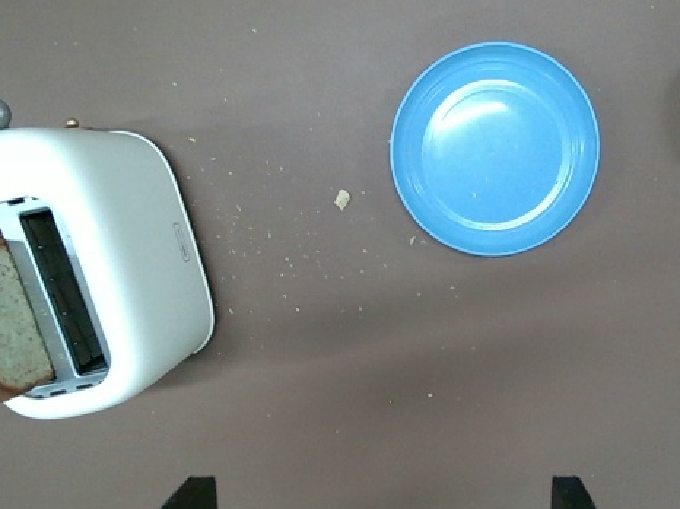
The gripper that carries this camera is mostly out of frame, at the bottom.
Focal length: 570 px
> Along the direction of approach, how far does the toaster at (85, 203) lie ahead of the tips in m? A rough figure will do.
0.26 meters.
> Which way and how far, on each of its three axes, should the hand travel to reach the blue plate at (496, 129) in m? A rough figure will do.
Right 0.08 meters, up 0.17 meters, forward 0.40 meters.
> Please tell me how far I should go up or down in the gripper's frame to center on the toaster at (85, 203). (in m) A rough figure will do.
Up 0.09 meters.
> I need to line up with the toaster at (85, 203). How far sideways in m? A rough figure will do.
Left 0.24 meters.
